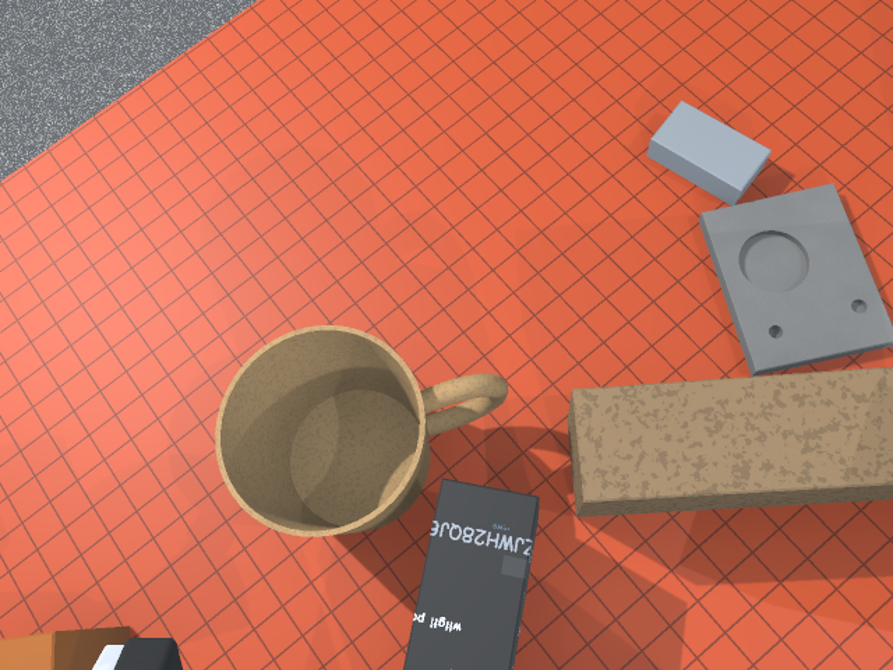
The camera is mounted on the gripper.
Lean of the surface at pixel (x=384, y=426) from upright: 90 deg
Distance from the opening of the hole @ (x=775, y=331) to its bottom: 0.2 inches
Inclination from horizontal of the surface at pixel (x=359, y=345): 84 deg
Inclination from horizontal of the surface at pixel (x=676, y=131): 0 deg
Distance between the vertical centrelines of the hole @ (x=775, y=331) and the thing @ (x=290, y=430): 8.2 inches
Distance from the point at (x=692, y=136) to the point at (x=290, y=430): 9.9 inches
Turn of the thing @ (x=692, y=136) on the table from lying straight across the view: 38 deg
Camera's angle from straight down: 20 deg
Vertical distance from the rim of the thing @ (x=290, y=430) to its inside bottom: 2.8 inches
